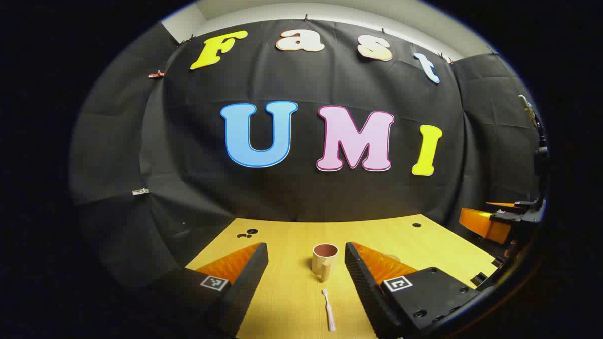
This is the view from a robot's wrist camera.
Query: whats closer to the camera pixel (393, 280) or pixel (305, 184)
Use a full sentence.
Result: Measured from the camera, the closer of pixel (393, 280) and pixel (305, 184) is pixel (393, 280).
Query: What's the distance to pixel (192, 148) from the camera position? Roughly is fine. Use a full sentence.
Result: Judging by eye, pixel (192, 148) is 65 cm from the camera.
Query: quick q: pixel (243, 196) under 45 cm from the cam? True or false?
Result: False
Query: What's the as-the-crow-flies distance from pixel (305, 184) to pixel (182, 107)? Roughly is fine. Use a full sentence.
Result: The distance from pixel (305, 184) to pixel (182, 107) is 77 cm.
